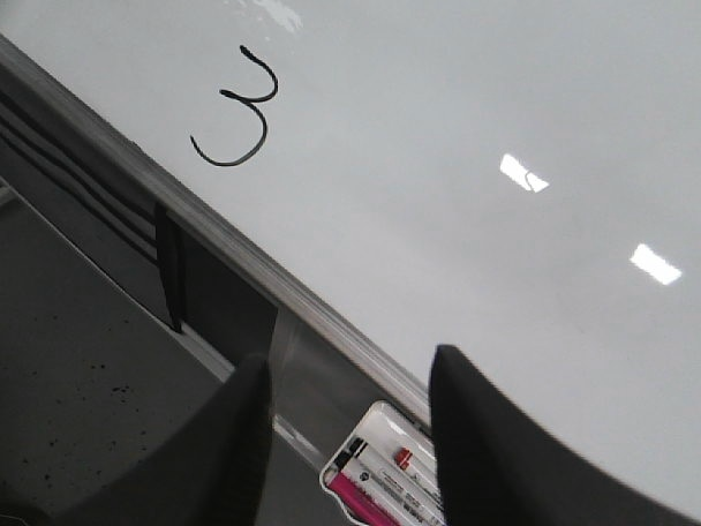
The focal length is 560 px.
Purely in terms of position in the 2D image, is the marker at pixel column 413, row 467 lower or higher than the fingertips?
lower
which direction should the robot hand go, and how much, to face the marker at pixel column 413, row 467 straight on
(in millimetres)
right: 50 mm / down: 265 mm
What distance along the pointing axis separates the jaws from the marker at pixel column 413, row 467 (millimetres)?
roughly 265 mm
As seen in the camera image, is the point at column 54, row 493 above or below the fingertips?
below
